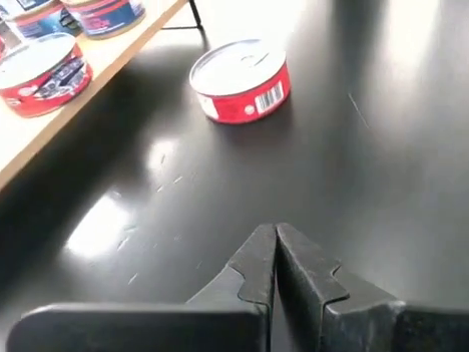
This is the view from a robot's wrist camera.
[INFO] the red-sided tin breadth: 3.1 inches
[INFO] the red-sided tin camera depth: 10.4 inches
